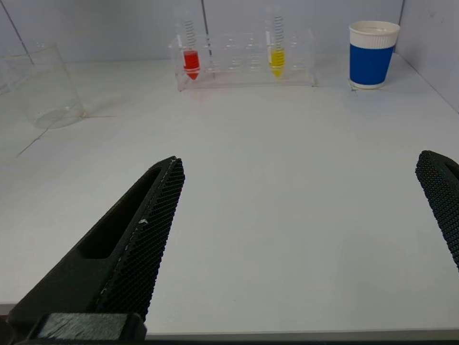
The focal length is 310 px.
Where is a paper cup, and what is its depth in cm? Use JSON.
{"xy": [372, 34], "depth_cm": 45.4}
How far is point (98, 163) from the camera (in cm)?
37.4
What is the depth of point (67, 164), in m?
0.37
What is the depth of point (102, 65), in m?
0.66
